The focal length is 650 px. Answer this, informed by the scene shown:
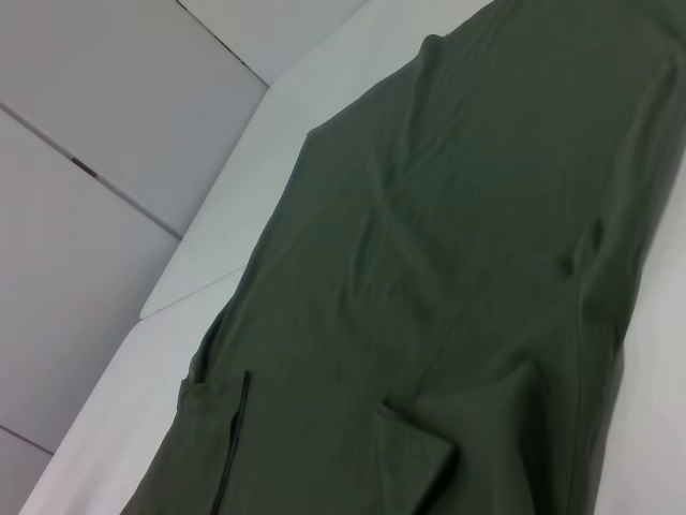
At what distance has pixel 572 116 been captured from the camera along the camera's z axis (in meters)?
0.440

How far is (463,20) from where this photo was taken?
0.749m

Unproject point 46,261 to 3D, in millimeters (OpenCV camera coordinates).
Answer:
(-481, 1, 1043)

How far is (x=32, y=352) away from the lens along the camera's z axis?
3.421 ft

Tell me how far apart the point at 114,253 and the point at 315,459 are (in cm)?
79.0

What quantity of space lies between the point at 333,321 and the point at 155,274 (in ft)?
2.299

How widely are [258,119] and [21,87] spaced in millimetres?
410

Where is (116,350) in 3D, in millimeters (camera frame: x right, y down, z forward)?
(-393, 151, 1104)

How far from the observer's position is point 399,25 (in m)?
0.936

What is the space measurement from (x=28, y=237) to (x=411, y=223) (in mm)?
754

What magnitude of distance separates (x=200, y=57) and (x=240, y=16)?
110 mm

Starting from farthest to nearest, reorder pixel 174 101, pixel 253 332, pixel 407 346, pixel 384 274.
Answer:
pixel 174 101
pixel 253 332
pixel 384 274
pixel 407 346

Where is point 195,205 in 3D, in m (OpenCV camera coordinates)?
(-0.279, -0.101, 1.184)

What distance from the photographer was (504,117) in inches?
20.16

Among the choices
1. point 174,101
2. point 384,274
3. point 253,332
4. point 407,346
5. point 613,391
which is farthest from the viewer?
point 174,101

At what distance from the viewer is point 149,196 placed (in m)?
1.134

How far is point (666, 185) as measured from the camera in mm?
340

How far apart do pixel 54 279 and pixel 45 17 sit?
0.425 meters

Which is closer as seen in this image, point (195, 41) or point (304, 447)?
point (304, 447)

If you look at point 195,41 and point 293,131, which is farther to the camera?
point 195,41

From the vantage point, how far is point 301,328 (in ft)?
1.798

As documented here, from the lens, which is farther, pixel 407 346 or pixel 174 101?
pixel 174 101

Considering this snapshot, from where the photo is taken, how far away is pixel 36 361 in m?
1.047
